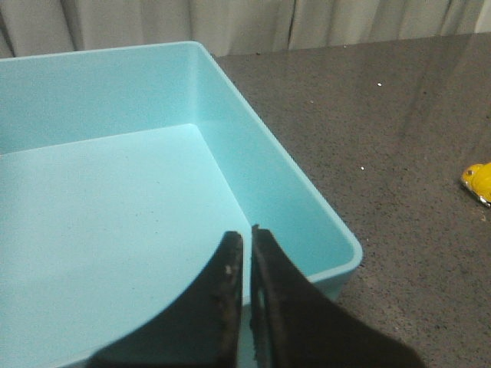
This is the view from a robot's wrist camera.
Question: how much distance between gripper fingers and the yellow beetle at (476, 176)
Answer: 0.362 m

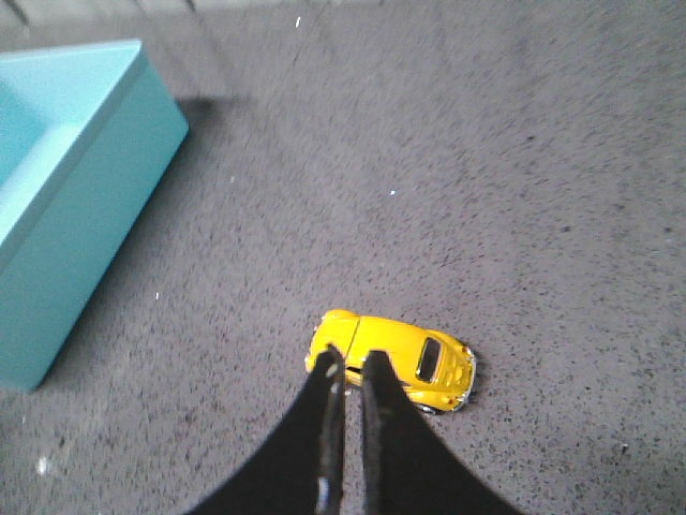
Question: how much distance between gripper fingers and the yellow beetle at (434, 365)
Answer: 0.199 m

